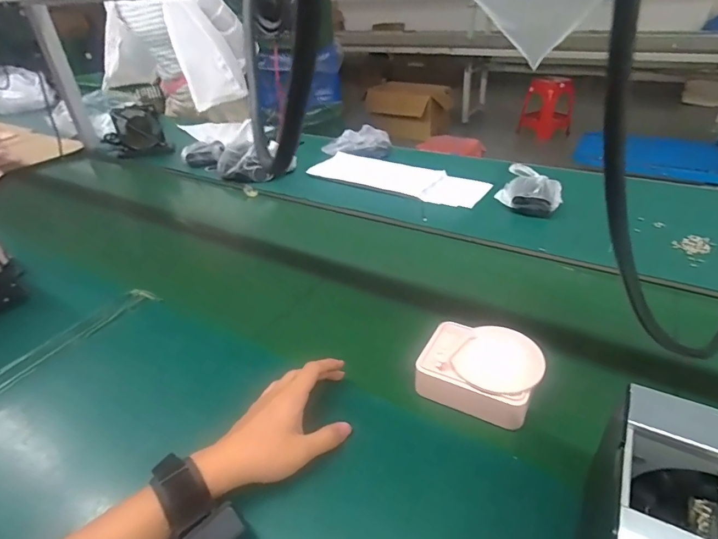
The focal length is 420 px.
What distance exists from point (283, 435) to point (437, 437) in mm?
171

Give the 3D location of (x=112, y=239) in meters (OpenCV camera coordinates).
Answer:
(-0.801, -0.097, 1.423)

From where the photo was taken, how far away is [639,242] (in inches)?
27.20

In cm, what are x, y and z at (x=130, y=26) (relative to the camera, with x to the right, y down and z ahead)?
(-75.2, -80.6, 144.0)

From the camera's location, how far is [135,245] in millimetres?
1493

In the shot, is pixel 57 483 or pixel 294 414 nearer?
pixel 294 414

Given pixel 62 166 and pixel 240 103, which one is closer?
pixel 62 166

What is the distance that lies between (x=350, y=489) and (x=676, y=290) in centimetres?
53.3

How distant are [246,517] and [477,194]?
0.716 metres

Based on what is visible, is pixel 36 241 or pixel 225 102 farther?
pixel 225 102

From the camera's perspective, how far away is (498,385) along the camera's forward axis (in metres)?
0.446

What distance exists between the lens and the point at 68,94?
122.9 cm

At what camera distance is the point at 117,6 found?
138.2 cm

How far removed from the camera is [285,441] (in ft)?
1.323

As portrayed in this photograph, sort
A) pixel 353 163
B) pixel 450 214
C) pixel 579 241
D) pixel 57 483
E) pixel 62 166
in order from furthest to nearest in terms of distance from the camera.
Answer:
1. pixel 62 166
2. pixel 353 163
3. pixel 450 214
4. pixel 579 241
5. pixel 57 483

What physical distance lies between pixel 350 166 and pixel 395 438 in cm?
73.9

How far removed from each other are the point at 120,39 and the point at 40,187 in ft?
2.102

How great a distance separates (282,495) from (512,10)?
66.2 centimetres

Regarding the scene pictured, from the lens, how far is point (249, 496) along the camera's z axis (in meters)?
0.388

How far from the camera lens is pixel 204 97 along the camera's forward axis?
4.697 feet

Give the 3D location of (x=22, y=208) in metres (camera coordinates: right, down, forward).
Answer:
(-0.906, -0.165, 1.191)

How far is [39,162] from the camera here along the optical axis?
3.791 feet

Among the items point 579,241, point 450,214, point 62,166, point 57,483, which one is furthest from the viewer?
point 62,166
